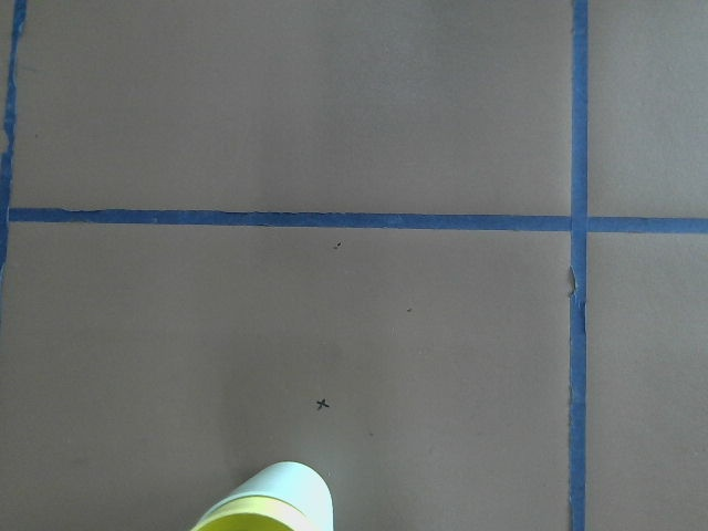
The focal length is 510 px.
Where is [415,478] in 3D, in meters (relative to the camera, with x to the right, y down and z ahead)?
(0.039, 0.140, 0.333)

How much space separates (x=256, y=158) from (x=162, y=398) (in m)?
0.176

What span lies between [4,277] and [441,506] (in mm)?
339

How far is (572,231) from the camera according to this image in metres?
0.335

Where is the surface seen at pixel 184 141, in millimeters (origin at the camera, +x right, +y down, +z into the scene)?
(-120, -86, 358)

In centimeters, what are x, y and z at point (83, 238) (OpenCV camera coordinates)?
(-19.1, -1.8, 35.9)

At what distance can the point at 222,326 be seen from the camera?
1.141 feet

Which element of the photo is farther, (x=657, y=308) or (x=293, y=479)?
(x=657, y=308)

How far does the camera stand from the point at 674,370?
325mm

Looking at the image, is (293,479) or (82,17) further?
(82,17)

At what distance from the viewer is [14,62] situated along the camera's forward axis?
371mm

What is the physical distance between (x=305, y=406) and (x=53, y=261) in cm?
20.4

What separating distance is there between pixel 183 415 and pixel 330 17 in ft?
0.958

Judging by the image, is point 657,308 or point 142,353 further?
point 142,353

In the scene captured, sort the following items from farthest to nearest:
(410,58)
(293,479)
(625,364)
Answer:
(410,58) → (625,364) → (293,479)

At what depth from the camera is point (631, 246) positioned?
33.2 centimetres

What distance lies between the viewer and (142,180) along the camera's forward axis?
358 mm

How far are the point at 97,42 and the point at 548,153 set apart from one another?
1.070 feet

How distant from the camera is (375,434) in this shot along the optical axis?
336mm

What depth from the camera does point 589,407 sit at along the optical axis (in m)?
0.328

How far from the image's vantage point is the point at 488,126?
34.3cm

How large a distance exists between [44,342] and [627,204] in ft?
1.333

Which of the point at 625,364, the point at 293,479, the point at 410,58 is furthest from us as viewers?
the point at 410,58
